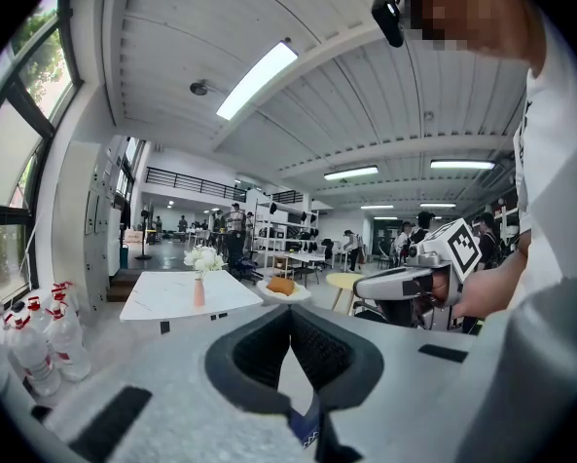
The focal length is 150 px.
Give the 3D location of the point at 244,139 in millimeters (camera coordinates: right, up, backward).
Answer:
(-840, 1770, -2506)

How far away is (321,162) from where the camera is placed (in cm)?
301.9

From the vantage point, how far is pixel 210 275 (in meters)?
1.084

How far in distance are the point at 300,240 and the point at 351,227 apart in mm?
1839

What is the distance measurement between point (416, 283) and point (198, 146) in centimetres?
334.5

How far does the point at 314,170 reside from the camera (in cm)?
323.7

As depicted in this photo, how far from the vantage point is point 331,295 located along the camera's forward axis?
2.649 m

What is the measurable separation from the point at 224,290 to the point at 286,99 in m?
2.246

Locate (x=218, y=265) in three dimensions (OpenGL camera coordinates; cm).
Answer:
(-31.7, -15.5, -61.9)

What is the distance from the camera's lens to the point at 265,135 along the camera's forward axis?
2.384 m

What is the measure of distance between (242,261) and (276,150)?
2.408m

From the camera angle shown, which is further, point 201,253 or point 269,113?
point 269,113

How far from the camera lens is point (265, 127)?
213.8 centimetres

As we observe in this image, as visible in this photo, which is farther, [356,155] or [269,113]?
[356,155]

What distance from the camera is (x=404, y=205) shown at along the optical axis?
4.093m

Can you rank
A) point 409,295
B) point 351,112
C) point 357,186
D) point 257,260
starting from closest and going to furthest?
1. point 409,295
2. point 351,112
3. point 257,260
4. point 357,186

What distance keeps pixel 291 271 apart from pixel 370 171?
2.602m

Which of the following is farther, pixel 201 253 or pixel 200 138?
pixel 200 138

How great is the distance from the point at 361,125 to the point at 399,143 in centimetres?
78.9

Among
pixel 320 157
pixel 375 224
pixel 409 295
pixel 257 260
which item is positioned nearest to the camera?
pixel 409 295

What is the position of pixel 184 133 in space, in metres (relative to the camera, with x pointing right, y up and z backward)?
(-1.926, 1.832, -2.079)

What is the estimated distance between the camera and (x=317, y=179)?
158.23 inches

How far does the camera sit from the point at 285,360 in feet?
3.546
